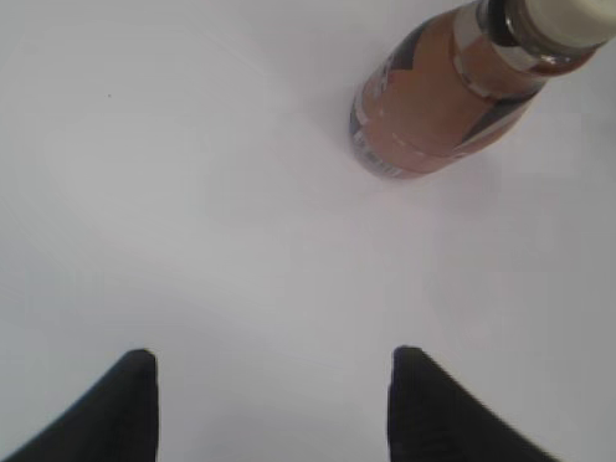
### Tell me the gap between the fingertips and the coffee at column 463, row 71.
14.0 cm in a straight line.

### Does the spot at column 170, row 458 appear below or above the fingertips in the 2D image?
In the 2D image, the spot at column 170, row 458 is below the fingertips.

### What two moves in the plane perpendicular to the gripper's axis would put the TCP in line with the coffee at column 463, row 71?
Move 6.5 cm right and 4.9 cm up.

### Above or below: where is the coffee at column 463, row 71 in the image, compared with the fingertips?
The coffee at column 463, row 71 appears above the fingertips in the image.

